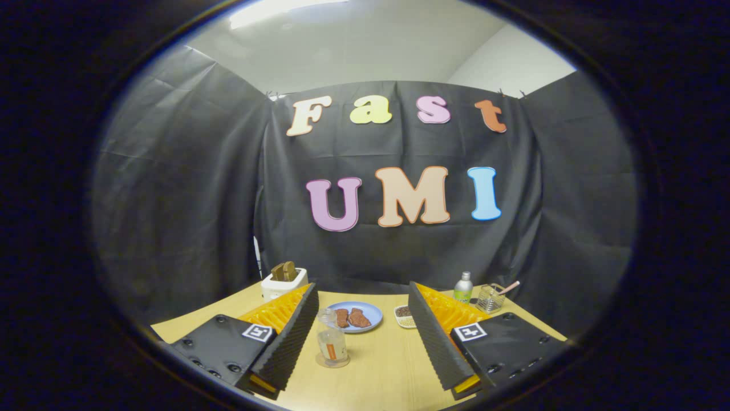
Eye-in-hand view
(1) Does point x=361, y=257 appear closer to the camera than the green bottle @ x=463, y=287 in this picture? Yes or no?
Solution: No.
(2) what depth is the spoon @ x=511, y=287 at
Measure in centimetres. Leave out the unit.
Solution: 48.2
(3) Say the depth of the blue plate @ x=365, y=311. Measure in centimetres. Leave out the unit.
Solution: 58.5
(4) Give the depth of point x=393, y=230 relative to the camera. Measure in centimetres. Leave out the unit.
Solution: 85.7
(5) Estimate the camera's range to point x=252, y=220. Measure in centimetres. Leave out the unit.
Solution: 94.3
(6) Tell me how far into the scene point x=230, y=181 sits, measured from the camera. Measure in centimetres. Leave out the unit.
Solution: 78.1
(7) the depth at point x=471, y=180? Measure in centimetres. Leave out the unit.
Solution: 78.8
(8) Is point x=373, y=254 in excess of 70 centimeters from the lens? Yes or no?
Solution: Yes.
